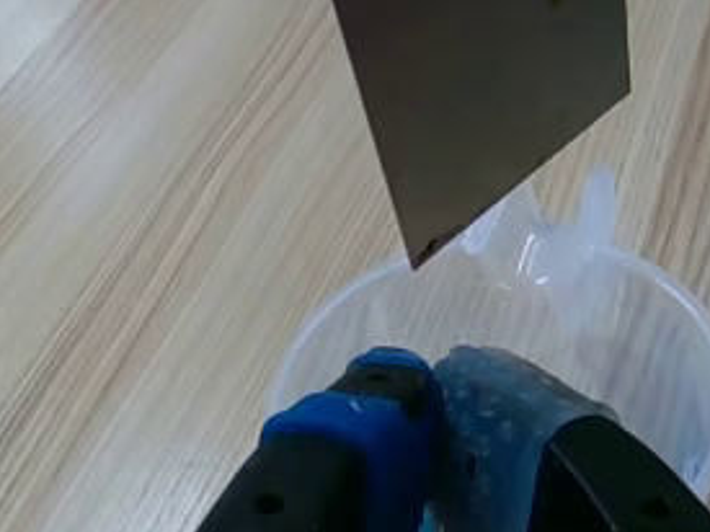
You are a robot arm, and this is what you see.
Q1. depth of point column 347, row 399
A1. About 11.3 centimeters.

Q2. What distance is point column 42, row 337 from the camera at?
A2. Approximately 37.7 centimeters.

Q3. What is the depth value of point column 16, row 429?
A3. 34.4 centimeters from the camera.

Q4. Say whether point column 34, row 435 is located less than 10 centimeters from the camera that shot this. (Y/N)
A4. N

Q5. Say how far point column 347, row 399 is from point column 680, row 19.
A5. Close to 37.6 centimeters.

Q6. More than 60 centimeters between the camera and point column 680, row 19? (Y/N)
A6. N

